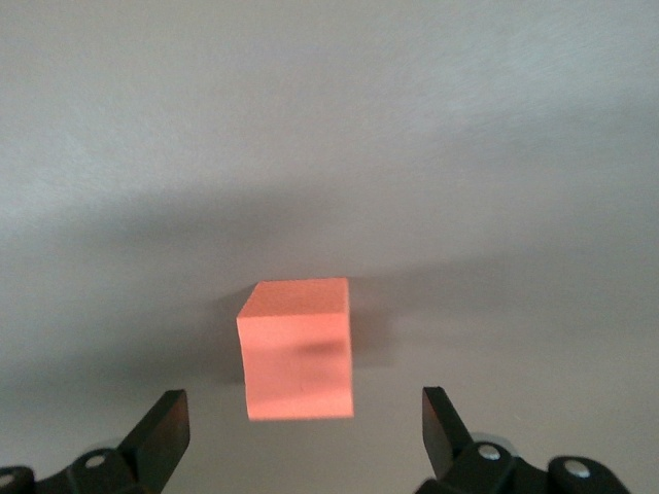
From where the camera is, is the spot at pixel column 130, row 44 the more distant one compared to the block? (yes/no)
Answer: yes
